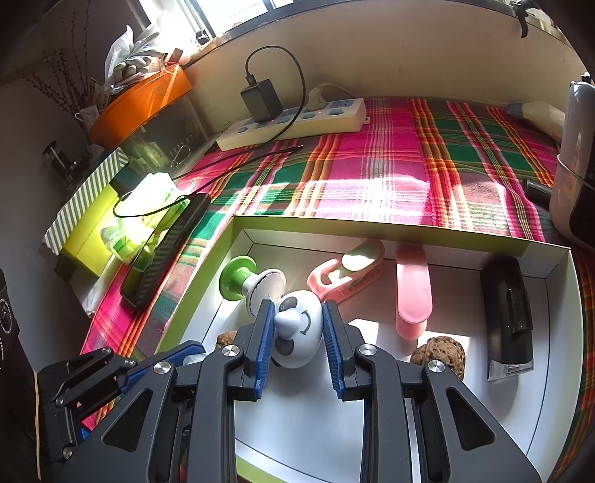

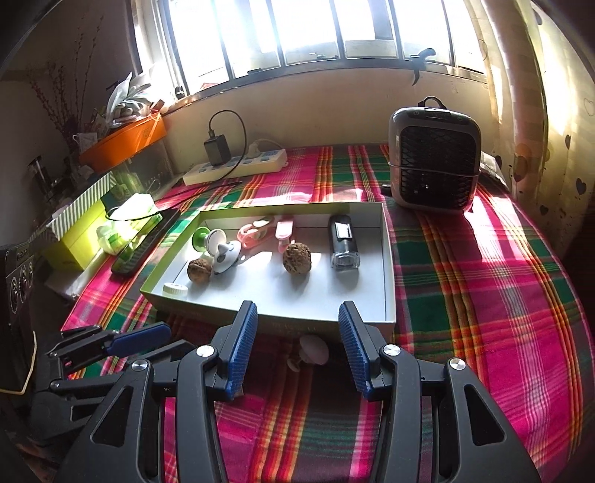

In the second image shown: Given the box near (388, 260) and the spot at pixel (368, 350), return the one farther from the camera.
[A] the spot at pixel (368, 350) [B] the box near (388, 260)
[B] the box near (388, 260)
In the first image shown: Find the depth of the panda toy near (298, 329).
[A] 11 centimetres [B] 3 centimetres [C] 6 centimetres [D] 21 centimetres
[A] 11 centimetres
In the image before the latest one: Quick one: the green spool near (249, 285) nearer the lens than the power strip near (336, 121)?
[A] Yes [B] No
[A] Yes
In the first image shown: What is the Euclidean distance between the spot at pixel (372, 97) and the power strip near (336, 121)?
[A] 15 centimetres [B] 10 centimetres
[A] 15 centimetres
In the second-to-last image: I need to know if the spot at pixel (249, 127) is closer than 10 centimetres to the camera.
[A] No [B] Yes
[A] No
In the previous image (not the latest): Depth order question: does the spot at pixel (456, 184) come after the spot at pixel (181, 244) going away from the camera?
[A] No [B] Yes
[A] No
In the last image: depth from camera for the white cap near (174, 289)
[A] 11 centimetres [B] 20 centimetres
[B] 20 centimetres
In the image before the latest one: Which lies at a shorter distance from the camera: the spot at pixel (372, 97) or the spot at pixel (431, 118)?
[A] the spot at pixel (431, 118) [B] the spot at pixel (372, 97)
[A] the spot at pixel (431, 118)
